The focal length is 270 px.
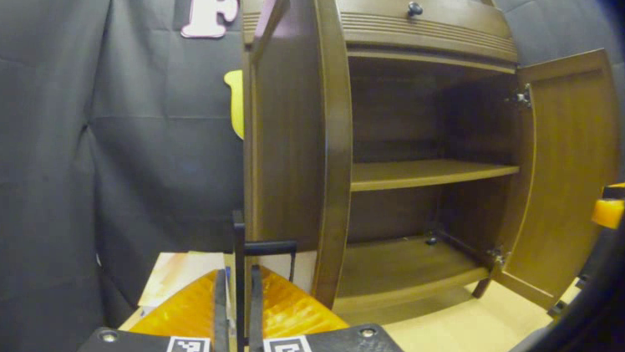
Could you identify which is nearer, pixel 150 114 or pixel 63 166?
pixel 63 166

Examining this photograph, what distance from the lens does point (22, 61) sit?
0.356 meters

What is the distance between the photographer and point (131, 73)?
79.0 centimetres

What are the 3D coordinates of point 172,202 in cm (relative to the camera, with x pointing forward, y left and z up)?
(92.0, 52.5, -13.1)

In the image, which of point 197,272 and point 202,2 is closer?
point 197,272

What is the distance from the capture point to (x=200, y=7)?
0.879 meters

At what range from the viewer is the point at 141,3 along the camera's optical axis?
770 millimetres

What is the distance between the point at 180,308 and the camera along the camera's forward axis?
0.090 metres

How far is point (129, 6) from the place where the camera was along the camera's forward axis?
0.745 metres

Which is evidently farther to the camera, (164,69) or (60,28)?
(164,69)

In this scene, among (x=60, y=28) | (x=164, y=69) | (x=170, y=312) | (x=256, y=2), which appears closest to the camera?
(x=170, y=312)

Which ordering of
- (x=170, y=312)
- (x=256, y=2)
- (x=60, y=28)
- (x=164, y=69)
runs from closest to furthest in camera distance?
(x=170, y=312) → (x=256, y=2) → (x=60, y=28) → (x=164, y=69)

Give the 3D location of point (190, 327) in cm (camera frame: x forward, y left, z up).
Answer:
(7.8, 3.9, -6.7)

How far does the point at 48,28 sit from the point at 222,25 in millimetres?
733

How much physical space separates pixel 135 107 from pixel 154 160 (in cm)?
24.9

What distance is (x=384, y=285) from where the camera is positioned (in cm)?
55.6

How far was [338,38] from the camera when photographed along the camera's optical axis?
137 millimetres

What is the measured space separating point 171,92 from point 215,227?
636 mm

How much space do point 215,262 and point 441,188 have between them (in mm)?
731

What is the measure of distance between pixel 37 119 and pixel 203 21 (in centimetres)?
81.9

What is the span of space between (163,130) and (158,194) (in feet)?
0.926

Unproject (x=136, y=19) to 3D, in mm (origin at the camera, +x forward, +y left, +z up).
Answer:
(771, 715, 761)

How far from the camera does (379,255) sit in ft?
2.348
